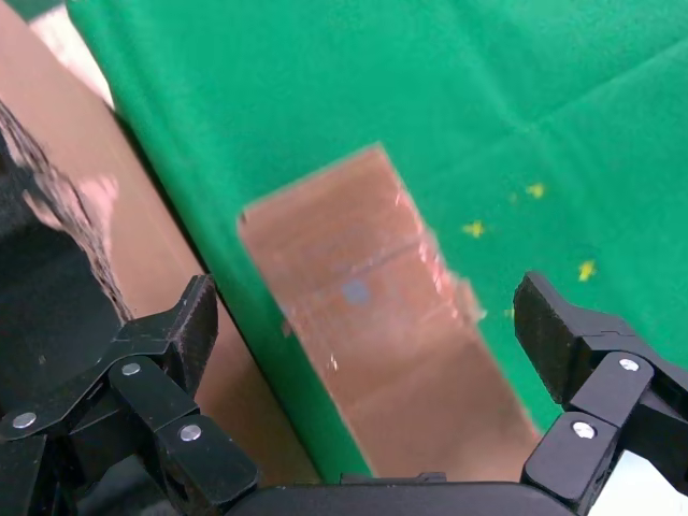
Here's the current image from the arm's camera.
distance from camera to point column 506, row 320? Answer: 37.1 cm.
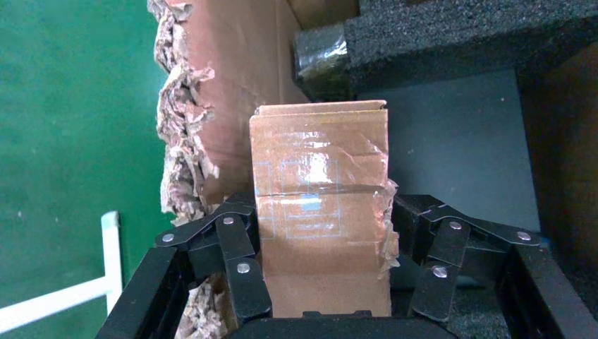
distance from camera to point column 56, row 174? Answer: 41.2 cm.
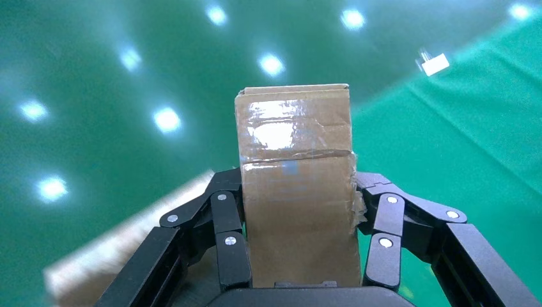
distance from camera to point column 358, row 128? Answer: 65.3 cm.
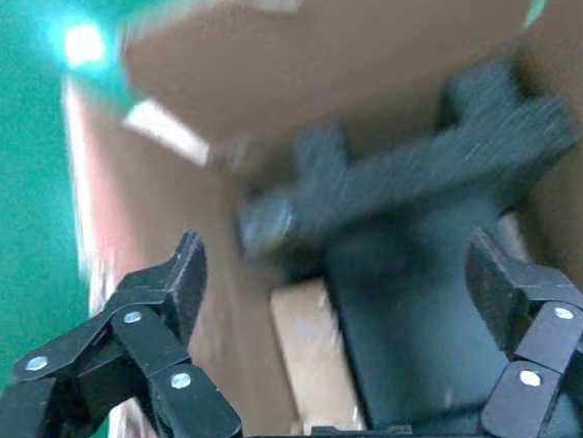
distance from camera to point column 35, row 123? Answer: 50.8 cm.
